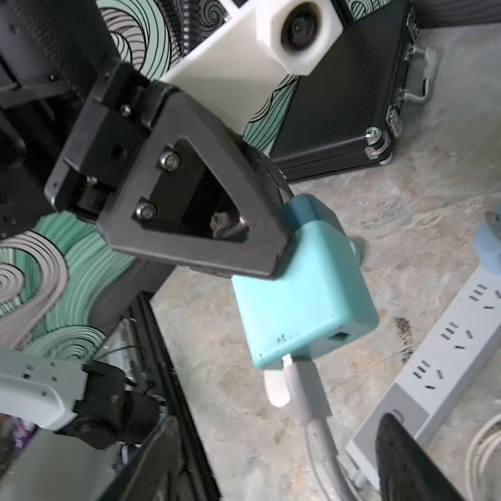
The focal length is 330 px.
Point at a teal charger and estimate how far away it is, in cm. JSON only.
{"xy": [308, 311], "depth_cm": 10.2}
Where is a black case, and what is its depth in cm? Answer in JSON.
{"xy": [344, 101], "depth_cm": 52.6}
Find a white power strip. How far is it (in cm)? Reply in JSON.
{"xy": [475, 324], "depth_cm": 29.8}
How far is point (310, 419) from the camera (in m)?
0.100
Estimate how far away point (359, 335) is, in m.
0.106
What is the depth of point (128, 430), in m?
0.472
